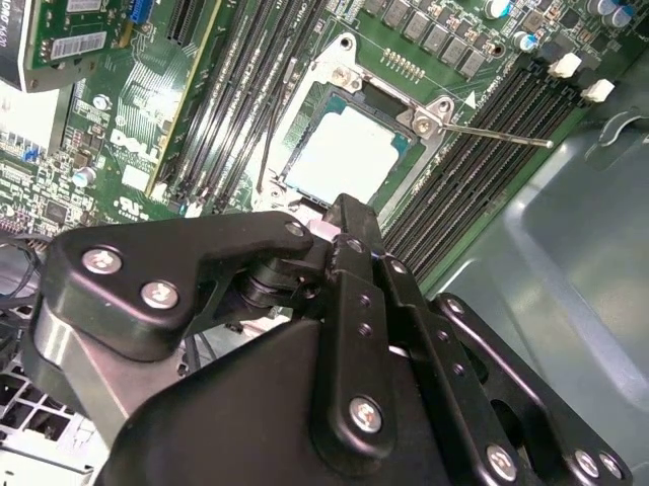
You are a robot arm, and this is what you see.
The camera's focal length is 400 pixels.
**At what distance from the camera does point (532, 66) appear in m? No need to be exact.**
0.17 m

**At what distance from the camera does point (312, 420) appear in m? No need to be exact.**
0.06 m

**At what distance from the camera does point (488, 37) appear in m? No need to be exact.**
0.18 m

**At what distance from the camera does point (470, 397) appear in m? No need to be exact.**
0.08 m

**At what distance from the camera does point (123, 284) appear in m? No need to be exact.**
0.07 m

**At what distance from the camera does point (136, 379) appear in m? No need to be exact.**
0.06 m

